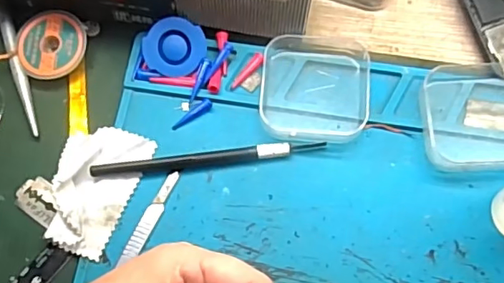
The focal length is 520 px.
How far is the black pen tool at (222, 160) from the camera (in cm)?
30.8
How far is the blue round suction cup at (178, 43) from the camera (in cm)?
31.8
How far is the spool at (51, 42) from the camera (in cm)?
32.8
